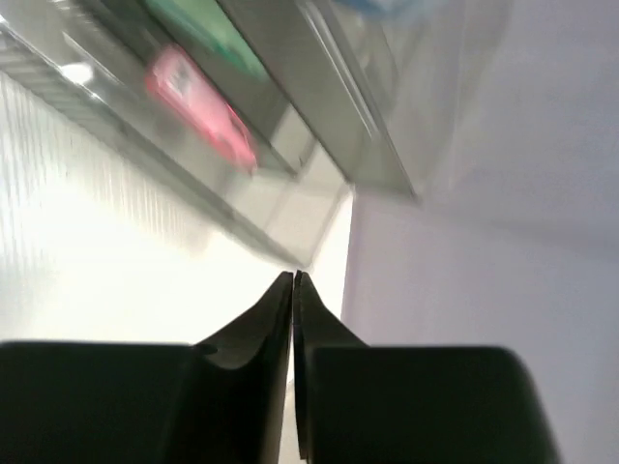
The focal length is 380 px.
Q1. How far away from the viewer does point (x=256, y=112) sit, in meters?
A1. In this image, the depth of point (x=256, y=112) is roughly 0.26 metres.

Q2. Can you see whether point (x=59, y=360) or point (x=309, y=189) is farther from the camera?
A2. Of the pair point (x=59, y=360) and point (x=309, y=189), the one farther out is point (x=309, y=189).

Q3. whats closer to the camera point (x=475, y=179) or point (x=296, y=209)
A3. Of point (x=475, y=179) and point (x=296, y=209), the lower depth value goes to point (x=296, y=209).

